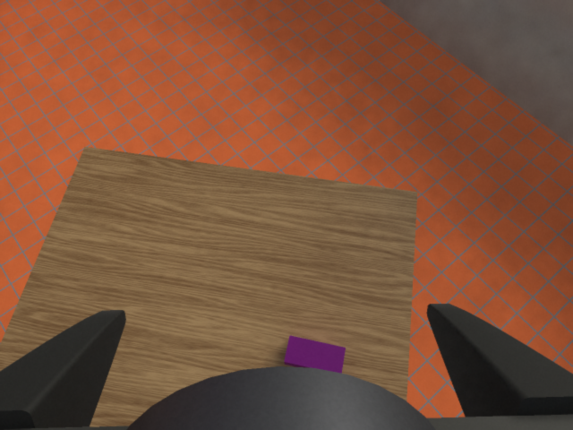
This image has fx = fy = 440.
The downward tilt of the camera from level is 65°.
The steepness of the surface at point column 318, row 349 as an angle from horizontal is 0°.
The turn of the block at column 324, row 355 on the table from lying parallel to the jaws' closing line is 14°.
